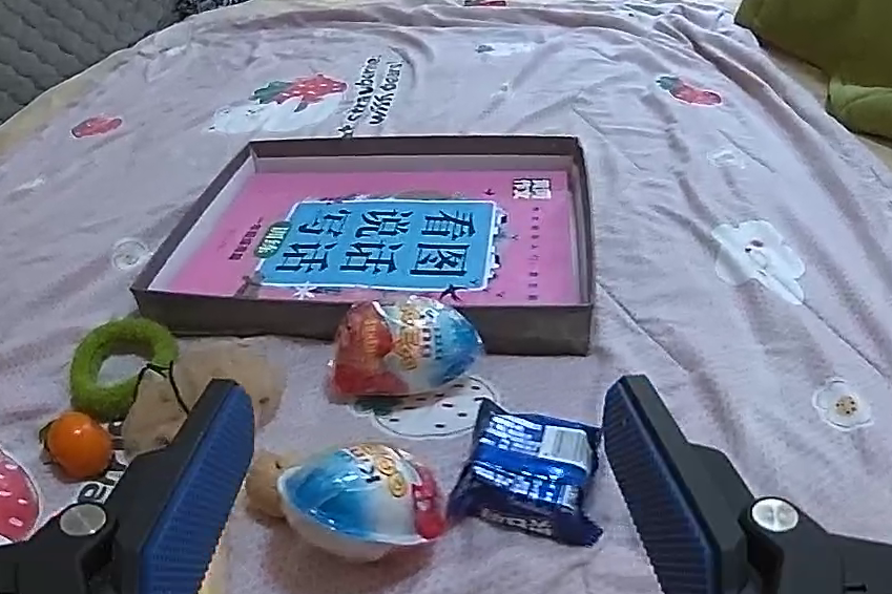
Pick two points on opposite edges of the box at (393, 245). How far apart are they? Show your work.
True size ≈ 31.5 cm
Opposite edges: (161, 245), (592, 245)
Size in the image = 592 - 161 = 431 px
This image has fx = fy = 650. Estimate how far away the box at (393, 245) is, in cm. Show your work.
Depth = focal length * true size / size in the image = 650 * 31.5 / 431 = 47.5 cm
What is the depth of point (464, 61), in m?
0.79
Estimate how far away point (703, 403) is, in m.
0.31
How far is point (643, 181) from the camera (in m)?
0.52
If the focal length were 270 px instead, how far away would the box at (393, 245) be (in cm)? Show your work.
Depth = focal length * true size / size in the image = 270 * 31.5 / 431 = 19.7 cm
